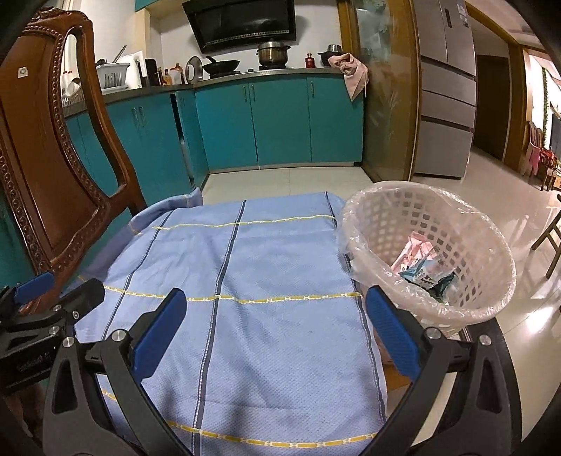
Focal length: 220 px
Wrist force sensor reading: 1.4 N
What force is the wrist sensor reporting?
1.4 N

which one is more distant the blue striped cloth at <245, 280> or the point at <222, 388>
The blue striped cloth at <245, 280> is the more distant one.

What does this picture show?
It shows a robot gripper's view of a cloth-covered table with a plastic-lined basket on it, in a kitchen with teal cabinets.

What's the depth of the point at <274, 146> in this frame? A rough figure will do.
It's roughly 1.59 m from the lens.

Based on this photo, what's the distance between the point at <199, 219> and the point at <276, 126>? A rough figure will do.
About 1.33 m, straight-line.

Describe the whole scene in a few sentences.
A table covered with a light blue cloth with dark and yellow stripes stands in a kitchen, with a carved wooden chair at the left and a white perforated basket lined with clear plastic at the right. The basket holds a few crumpled wrappers. Behind the table are teal cabinets with pots and other items on the counter, and a tall grey refrigerator on the right, while black gripper parts with blue pads show at the lower edges.

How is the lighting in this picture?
Bright and fairly even

